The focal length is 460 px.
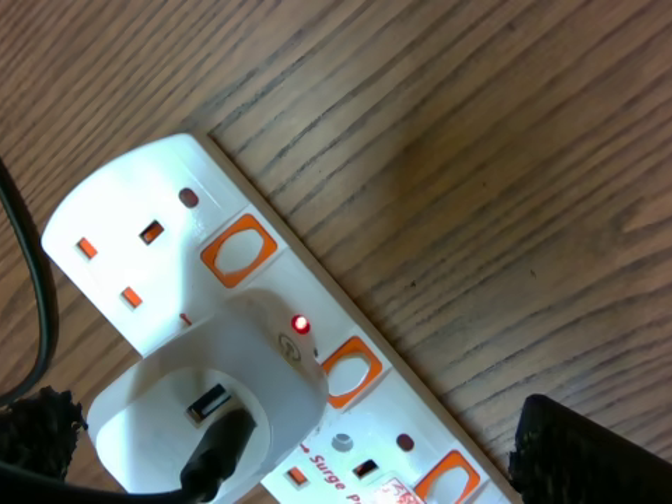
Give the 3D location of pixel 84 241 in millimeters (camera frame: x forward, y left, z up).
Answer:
(147, 85, 4)

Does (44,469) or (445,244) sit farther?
(445,244)

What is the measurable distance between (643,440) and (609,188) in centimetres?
9.7

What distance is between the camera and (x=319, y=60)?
0.154 metres

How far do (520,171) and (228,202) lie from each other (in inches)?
3.88

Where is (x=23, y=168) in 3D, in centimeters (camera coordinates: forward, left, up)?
(16.7, 12.3, 3.3)

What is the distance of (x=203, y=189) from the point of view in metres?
0.144

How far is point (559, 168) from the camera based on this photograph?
158 mm

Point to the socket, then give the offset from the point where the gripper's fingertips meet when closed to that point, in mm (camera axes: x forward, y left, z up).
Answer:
[136,245], offset (51, 58, 37)

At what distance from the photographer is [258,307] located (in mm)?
135

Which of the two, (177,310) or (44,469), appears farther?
(177,310)

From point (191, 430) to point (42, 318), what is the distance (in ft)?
0.333

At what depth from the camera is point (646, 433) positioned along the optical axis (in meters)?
0.179

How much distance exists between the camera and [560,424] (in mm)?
84

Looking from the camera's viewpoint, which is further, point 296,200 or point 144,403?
point 296,200

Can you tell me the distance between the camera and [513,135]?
0.513 ft

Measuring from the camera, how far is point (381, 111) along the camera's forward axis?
15.7 cm

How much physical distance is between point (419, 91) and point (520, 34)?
0.116 ft
